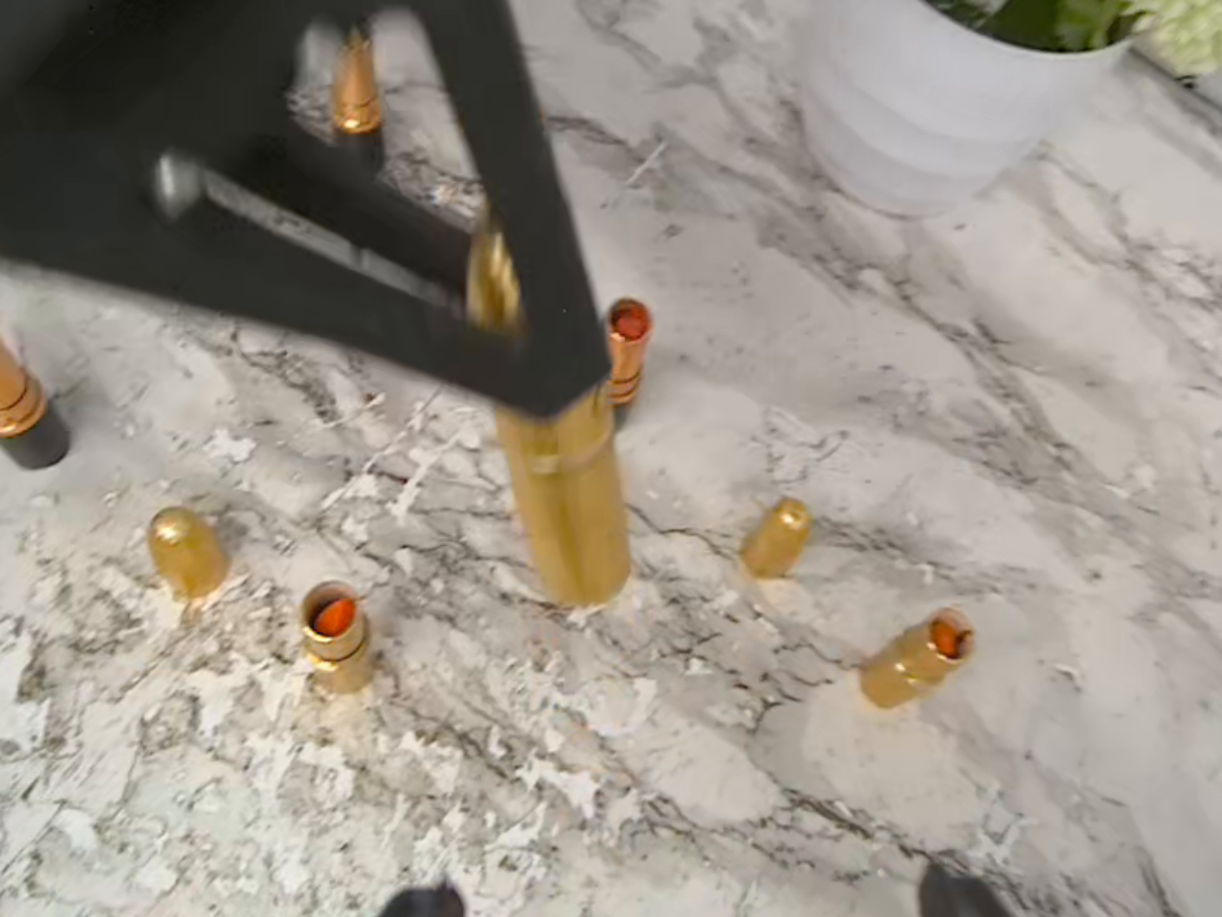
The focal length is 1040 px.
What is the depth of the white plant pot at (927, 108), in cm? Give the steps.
True size ≈ 10.0 cm
Edges: (804, 32), (1038, 145)
Size in pixels = √((1038 - 804)² + (145 - 32)²) = 260 px
Depth = focal length × true size / size in pixels = 1040 × 10.0 / 260 = 40.0 cm
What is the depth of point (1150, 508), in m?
0.417
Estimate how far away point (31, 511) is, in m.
0.332
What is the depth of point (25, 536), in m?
0.328
